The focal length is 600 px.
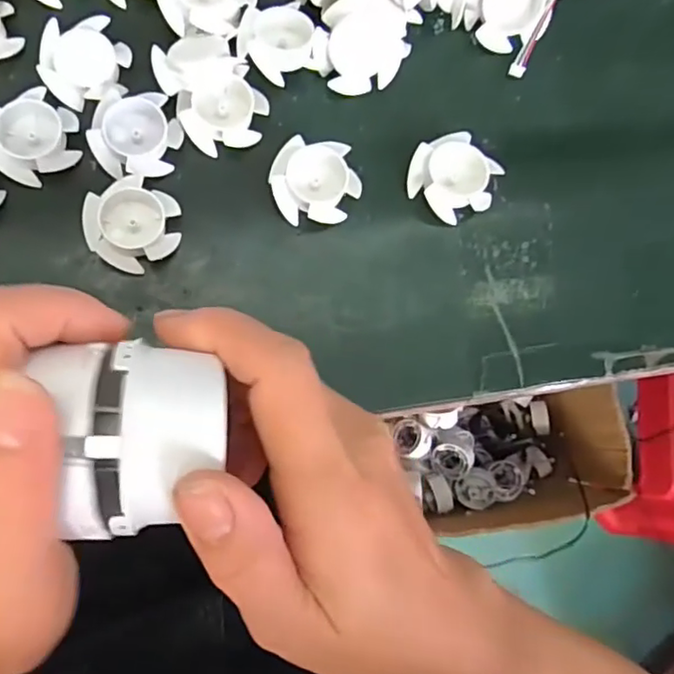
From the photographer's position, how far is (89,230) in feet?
0.81

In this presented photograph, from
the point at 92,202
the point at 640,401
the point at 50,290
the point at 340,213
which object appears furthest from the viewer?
the point at 640,401

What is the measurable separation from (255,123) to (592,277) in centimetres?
17.8

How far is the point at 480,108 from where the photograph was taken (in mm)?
309

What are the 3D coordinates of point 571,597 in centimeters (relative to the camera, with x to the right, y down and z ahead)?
(38.6, 43.7, 106.8)

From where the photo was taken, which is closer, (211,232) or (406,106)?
(211,232)

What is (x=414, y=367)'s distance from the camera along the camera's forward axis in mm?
280

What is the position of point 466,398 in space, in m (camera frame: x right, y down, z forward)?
(0.057, 0.028, 0.284)

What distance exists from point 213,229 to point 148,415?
0.14 metres

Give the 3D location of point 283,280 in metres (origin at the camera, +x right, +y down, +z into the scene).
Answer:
(-0.027, -0.026, 0.274)

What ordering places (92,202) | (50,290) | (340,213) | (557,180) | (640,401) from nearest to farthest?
(50,290)
(92,202)
(340,213)
(557,180)
(640,401)

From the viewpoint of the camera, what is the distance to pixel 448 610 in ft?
0.64

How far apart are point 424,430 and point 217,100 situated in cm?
64.5

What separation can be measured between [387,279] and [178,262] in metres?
0.10

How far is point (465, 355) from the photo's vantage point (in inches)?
11.28

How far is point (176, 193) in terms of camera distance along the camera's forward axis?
0.878 ft

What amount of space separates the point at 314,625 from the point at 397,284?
0.16 metres

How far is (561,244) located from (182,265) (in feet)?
0.59

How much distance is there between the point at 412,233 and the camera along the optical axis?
0.945 feet

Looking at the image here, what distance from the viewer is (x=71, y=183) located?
0.26m

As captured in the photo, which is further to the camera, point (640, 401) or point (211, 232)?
point (640, 401)

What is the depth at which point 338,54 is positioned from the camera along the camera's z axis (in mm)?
278
